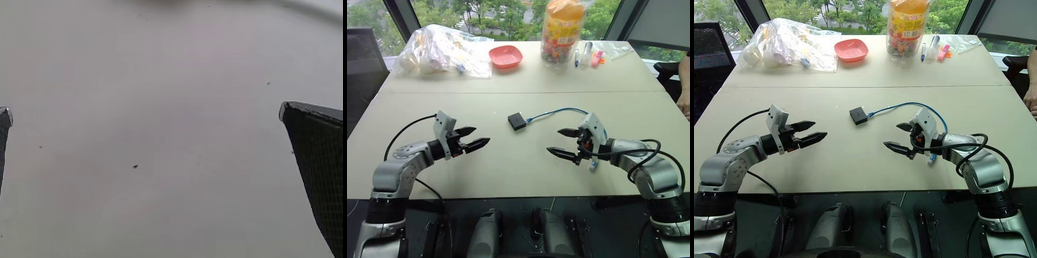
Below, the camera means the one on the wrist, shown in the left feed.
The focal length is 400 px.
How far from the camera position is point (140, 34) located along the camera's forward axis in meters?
0.190

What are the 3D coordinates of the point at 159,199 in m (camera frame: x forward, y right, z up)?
(0.139, -0.004, -0.024)

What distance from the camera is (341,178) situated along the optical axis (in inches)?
3.29

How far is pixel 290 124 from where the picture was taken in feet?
0.337

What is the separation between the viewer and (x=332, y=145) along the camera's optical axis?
0.281 ft

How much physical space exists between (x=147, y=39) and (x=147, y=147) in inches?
2.41

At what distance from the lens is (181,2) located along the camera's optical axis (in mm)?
200

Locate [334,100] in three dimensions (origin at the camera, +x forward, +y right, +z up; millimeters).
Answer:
(165, 63, 12)

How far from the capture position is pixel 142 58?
0.596ft

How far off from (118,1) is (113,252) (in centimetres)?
13.0

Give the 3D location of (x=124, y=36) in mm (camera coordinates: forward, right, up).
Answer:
(190, -23, 45)

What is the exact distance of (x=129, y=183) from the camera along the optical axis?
0.467 ft

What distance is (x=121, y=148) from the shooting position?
0.495 feet

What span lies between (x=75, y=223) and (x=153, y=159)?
0.121 ft

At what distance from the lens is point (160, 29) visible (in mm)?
191

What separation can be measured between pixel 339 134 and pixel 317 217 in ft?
0.069
